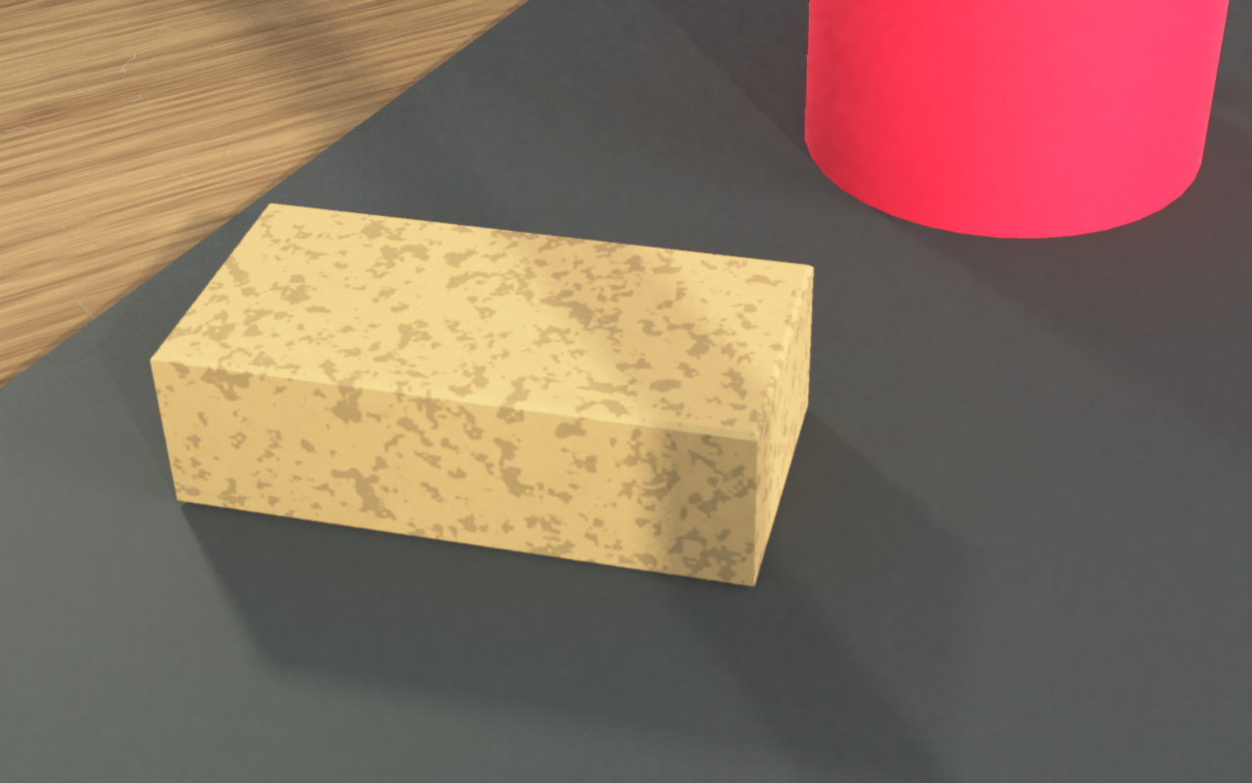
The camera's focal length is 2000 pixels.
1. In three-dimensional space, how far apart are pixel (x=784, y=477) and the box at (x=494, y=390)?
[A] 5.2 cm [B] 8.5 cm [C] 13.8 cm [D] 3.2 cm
A
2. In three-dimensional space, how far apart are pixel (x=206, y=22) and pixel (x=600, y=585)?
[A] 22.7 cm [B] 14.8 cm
A
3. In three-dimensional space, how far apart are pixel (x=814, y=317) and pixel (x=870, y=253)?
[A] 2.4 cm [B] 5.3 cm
A
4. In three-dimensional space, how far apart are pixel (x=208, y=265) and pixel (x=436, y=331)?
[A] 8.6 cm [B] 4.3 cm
A
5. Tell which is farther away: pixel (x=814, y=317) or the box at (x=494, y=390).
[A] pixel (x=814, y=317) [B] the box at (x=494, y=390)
A
